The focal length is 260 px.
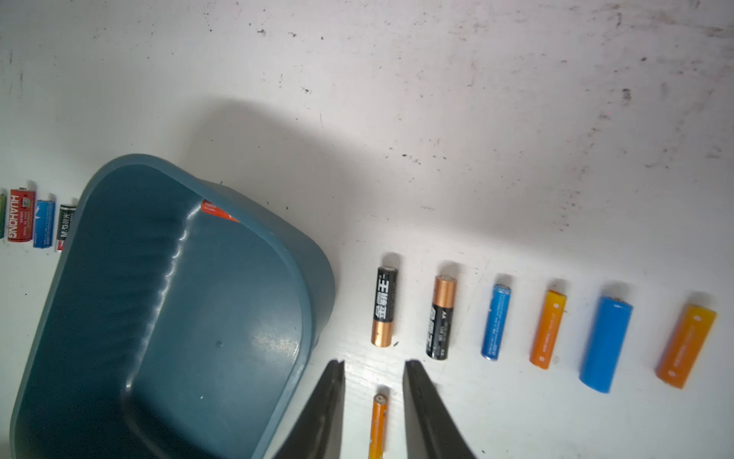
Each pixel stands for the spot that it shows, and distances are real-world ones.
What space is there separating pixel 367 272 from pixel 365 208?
0.140ft

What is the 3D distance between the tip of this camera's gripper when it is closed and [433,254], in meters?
0.096

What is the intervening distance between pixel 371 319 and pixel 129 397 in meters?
0.231

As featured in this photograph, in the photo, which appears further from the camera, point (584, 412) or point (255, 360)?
point (255, 360)

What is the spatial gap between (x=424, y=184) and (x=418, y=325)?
8.9cm

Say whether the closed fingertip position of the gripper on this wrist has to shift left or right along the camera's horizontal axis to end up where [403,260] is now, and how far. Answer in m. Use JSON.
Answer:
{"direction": "right", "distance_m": 0.025}

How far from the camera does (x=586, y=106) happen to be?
15.2cm

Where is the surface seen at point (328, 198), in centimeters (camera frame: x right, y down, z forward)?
(-2.8, -2.0, 18.7)

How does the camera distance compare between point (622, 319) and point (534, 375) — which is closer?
point (622, 319)

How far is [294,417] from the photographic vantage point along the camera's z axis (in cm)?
19.9

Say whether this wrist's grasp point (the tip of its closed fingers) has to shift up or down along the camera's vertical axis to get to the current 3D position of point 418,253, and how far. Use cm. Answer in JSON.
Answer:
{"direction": "up", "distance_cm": 3.5}

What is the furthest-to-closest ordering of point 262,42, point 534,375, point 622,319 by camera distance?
point 262,42, point 534,375, point 622,319

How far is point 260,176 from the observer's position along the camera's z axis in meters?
0.197

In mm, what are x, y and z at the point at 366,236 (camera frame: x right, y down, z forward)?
(-1, 5, 182)

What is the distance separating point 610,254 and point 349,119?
0.180 m

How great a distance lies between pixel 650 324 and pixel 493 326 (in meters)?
0.088

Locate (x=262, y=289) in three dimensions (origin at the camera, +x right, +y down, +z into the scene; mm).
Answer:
(-81, 44, 199)

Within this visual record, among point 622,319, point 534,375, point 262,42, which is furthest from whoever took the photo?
point 262,42

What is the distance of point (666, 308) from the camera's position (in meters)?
0.147

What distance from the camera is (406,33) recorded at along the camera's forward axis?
172mm

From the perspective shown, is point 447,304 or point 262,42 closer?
point 447,304

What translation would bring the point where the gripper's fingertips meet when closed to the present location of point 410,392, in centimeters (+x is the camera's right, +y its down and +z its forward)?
(1.4, 0.1, -0.8)

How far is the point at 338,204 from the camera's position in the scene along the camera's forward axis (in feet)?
0.607

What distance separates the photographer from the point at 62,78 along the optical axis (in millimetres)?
235

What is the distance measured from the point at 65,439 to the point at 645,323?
15.51 inches

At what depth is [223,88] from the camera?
0.202 meters

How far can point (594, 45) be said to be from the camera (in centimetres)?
15.1
